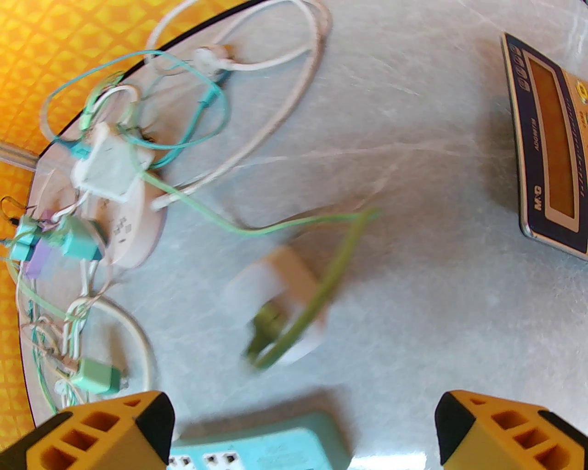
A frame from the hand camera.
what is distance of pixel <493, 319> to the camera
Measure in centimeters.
14.7 centimeters

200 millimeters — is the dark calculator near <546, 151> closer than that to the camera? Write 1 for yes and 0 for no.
1

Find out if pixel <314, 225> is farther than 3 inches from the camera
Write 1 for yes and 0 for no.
1

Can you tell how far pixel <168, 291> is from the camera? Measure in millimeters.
245 millimeters

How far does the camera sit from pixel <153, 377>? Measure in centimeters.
24.1 centimeters

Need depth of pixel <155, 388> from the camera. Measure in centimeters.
23.9 centimeters

